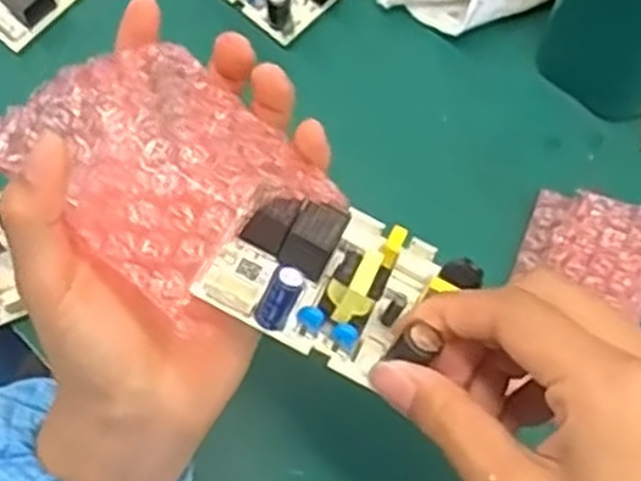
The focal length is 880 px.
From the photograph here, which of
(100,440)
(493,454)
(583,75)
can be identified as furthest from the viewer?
(583,75)

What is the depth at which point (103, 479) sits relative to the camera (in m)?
0.30

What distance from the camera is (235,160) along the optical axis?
265 millimetres

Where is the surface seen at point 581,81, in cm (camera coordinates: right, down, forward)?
(12.1, -7.3, 43.3)

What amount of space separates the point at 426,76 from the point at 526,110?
0.170 feet

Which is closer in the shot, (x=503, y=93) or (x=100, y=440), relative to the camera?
(x=100, y=440)

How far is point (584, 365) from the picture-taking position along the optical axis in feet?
0.73

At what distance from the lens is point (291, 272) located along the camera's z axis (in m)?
0.26

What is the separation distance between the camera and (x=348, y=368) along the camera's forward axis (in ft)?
0.89

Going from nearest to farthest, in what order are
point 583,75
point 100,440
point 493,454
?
point 493,454
point 100,440
point 583,75

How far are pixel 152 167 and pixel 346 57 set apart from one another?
0.704 feet

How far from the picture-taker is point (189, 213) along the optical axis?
10.15 inches

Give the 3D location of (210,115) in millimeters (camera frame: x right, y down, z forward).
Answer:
(-35, -39, 280)

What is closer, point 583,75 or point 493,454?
point 493,454

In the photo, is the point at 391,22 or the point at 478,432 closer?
the point at 478,432

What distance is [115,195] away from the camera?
0.883ft

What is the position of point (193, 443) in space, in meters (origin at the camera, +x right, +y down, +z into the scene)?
(-0.047, 0.075, 0.318)

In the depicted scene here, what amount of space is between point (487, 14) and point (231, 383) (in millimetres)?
237

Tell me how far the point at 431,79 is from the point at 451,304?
222 mm

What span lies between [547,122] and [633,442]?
0.25 m

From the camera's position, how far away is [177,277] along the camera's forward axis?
255 mm

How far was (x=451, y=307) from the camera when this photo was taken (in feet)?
0.84

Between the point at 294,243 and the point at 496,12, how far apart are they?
0.22 metres
